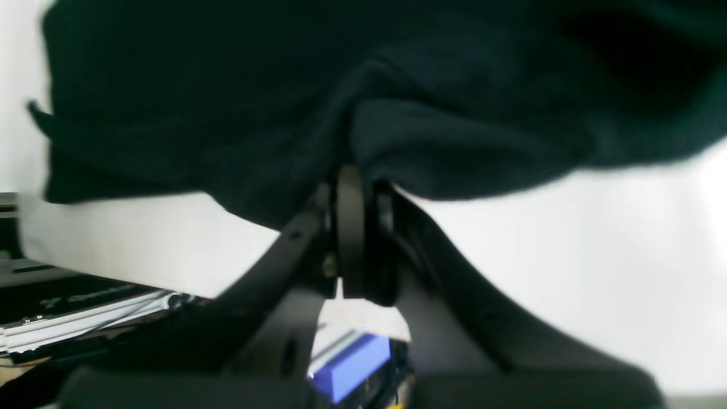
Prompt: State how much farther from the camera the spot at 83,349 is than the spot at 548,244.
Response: around 23.5 inches

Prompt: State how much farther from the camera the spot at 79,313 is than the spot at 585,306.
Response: around 24.0 inches

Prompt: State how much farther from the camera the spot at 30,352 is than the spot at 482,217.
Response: around 19.6 inches

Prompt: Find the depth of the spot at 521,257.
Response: around 7.9 inches

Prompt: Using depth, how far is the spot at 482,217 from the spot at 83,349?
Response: around 41.6 inches

